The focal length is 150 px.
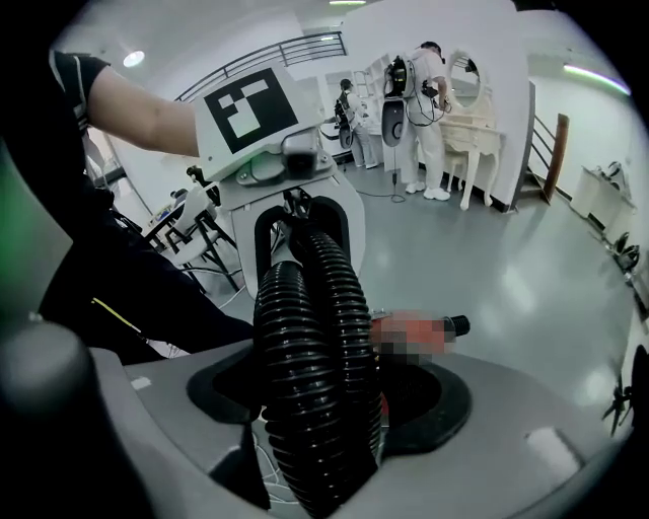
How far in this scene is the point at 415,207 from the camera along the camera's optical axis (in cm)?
134.1

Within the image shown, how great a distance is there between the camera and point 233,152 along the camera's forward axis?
8.3 cm

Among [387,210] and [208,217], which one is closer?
[208,217]

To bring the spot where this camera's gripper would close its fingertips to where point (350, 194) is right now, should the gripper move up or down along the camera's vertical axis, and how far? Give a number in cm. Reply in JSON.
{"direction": "up", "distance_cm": 11.6}

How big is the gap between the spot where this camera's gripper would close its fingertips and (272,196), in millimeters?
115

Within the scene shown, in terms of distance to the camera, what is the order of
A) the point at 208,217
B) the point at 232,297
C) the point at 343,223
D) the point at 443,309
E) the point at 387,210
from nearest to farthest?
the point at 343,223 < the point at 443,309 < the point at 208,217 < the point at 232,297 < the point at 387,210

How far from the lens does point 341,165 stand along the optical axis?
2.922 meters

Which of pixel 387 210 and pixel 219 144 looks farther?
pixel 387 210

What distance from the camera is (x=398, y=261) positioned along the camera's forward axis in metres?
0.982

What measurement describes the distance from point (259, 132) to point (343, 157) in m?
3.688

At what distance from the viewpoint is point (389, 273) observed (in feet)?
3.069

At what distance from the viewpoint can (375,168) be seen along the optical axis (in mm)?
2360

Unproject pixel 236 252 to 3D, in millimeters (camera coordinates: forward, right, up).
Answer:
(1584, -986, 120)

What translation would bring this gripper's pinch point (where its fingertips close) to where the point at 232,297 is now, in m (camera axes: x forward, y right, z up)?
(1.022, -0.743, -0.224)

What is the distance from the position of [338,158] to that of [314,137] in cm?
365.5

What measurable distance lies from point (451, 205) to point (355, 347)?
182.4cm

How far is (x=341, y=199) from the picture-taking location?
13.0 centimetres

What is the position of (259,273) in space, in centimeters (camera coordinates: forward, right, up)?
(11.6, -5.2, -0.8)

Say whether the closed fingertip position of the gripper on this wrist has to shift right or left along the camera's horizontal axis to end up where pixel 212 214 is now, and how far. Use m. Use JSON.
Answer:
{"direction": "left", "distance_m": 0.814}

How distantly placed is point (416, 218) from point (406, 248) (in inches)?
16.75

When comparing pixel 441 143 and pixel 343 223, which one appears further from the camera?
pixel 441 143

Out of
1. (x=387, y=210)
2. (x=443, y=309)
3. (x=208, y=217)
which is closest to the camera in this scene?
(x=443, y=309)

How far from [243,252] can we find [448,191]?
210.5 centimetres

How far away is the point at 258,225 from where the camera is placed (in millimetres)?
117

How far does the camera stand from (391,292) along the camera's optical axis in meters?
0.841

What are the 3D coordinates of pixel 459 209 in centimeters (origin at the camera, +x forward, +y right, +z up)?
(116.5, 132.3, 53.2)

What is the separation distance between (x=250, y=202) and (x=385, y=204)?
5.447 feet
